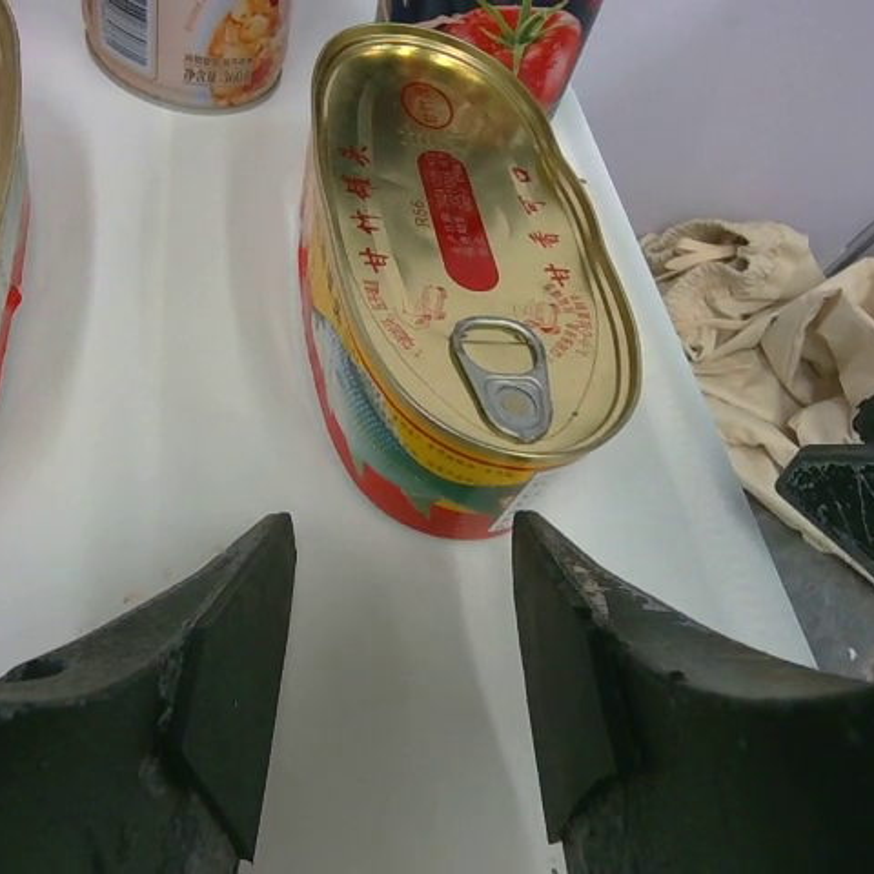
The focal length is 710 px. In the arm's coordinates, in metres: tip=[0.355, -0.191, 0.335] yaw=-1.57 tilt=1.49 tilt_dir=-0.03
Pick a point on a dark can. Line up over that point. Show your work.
Dark can: at (536, 37)
Spot straight below the gripper: (379, 559)
Offset right in the picture ~ 0.033 m
Offset up in the picture ~ 0.154 m
Picture right, in the arm's axes = (cos(yaw), sin(yaw)) = (cos(-1.57), sin(-1.57)) = (0.001, -1.000)
Picture up, in the arm's axes = (-sin(yaw), cos(yaw)) = (1.000, 0.001)
Move = offset right * picture right + offset up * picture up = 0.033 * (0.001, -1.000) + 0.154 * (1.000, 0.001) = (0.154, -0.033) m
Goal = tip + move = (0.355, -0.191) + (0.154, -0.033) = (0.509, -0.224) m
Distance to move = sqrt(0.154**2 + (-0.033)**2) = 0.157 m
Already lined up (within 0.02 m)? 0.157 >= 0.02, so no
